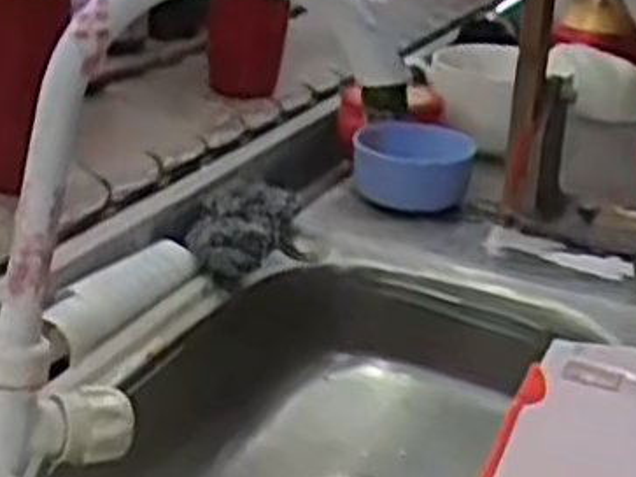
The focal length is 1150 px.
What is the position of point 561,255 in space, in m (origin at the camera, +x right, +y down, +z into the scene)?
(0.206, 0.014, 0.975)

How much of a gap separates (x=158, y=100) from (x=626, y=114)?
639mm

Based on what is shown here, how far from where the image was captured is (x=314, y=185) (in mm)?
1090

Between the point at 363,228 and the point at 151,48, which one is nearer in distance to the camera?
the point at 363,228

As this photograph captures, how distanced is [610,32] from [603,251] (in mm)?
681

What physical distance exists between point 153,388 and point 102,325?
0.291ft

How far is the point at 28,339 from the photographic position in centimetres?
55.7

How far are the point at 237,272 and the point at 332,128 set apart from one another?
0.271 metres

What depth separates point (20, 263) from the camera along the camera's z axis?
0.548 metres

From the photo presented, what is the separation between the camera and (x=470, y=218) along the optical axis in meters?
1.032

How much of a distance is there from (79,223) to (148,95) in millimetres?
314

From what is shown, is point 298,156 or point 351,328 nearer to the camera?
point 351,328

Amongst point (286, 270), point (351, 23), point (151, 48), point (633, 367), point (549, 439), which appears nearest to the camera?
point (351, 23)

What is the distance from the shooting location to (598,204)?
3.430ft

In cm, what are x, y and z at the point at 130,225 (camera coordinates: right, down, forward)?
(-13.5, -1.0, 82.9)

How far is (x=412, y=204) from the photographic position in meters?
1.033

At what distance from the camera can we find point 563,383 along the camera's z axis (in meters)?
0.744

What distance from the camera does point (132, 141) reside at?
1.023 metres

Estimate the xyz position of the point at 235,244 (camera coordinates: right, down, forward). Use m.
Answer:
(-0.061, 0.004, 0.847)

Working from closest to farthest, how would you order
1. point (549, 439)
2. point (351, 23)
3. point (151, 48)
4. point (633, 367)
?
point (351, 23) → point (549, 439) → point (633, 367) → point (151, 48)

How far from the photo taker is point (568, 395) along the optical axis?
73.6 cm

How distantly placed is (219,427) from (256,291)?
0.103 meters

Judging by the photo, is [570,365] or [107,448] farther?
[570,365]
